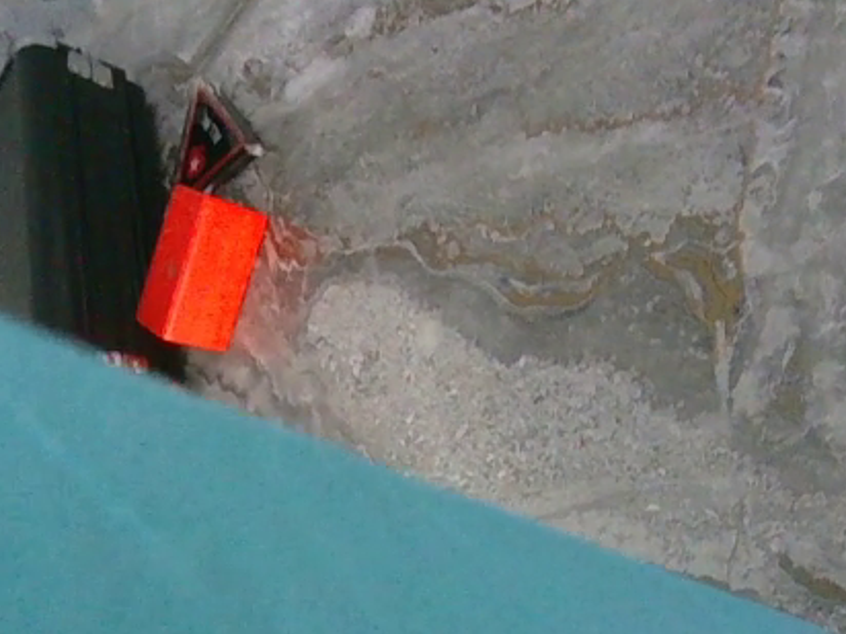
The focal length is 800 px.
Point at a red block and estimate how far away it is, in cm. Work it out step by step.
Position in the image: (210, 245)
Endpoints: (176, 344), (223, 199)
Size in the image = √((223 - 176)² + (344 - 199)²) = 152 px
True size ≈ 6.1 cm
Depth = focal length · true size / size in the image = 800 · 6.1 / 152 = 32.1 cm
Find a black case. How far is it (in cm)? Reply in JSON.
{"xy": [40, 226], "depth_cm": 33.6}
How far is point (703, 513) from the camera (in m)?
0.190
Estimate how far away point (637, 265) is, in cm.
21.1
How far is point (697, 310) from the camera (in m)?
0.198
